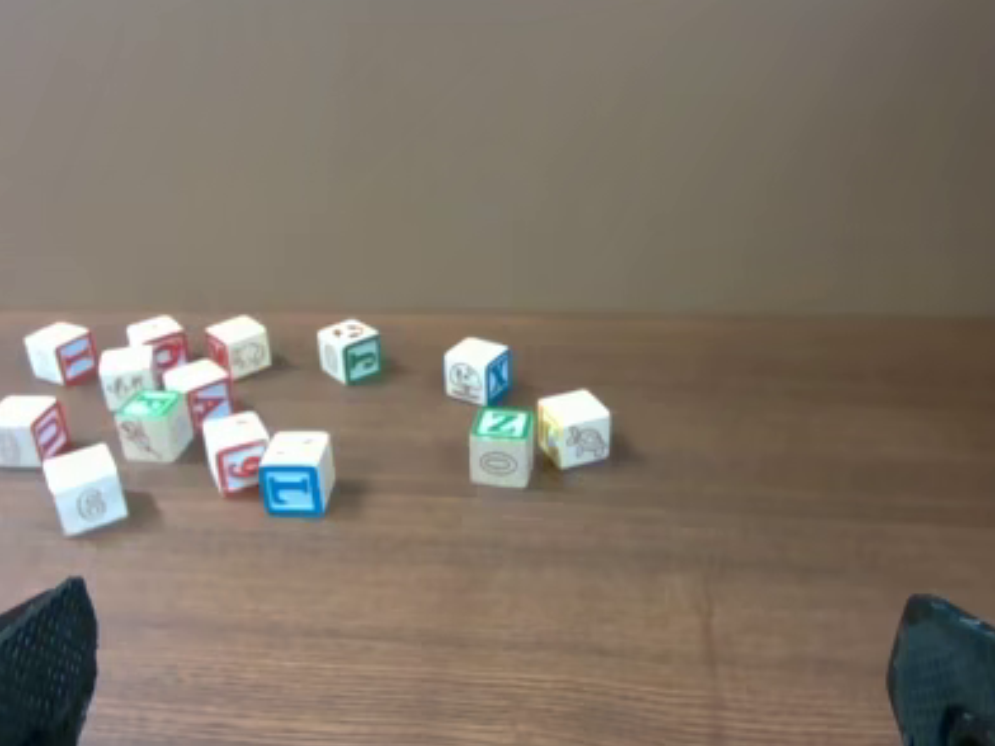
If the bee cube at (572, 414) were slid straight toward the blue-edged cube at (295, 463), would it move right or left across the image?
Left.
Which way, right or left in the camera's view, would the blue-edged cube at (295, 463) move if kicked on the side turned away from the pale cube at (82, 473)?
Left.
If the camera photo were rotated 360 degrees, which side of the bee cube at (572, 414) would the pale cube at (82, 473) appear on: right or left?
Left.
